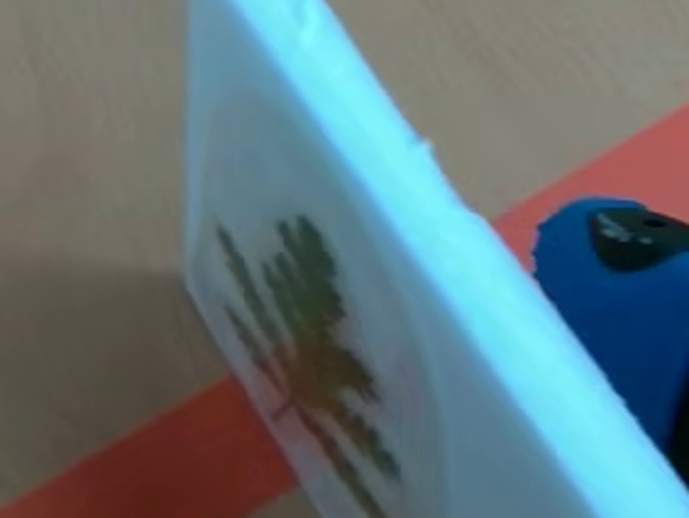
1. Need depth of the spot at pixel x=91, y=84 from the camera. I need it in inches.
Around 6.6in.
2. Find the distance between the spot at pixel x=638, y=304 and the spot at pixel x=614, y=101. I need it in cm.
Straight line: 9.3cm.
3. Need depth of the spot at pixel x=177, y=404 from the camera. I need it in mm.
Close to 152mm.
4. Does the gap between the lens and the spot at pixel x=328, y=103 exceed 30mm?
Yes.
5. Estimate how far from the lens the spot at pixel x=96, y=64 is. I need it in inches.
Maybe 6.7in.
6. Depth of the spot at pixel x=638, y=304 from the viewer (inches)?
I'd estimate 3.8in.
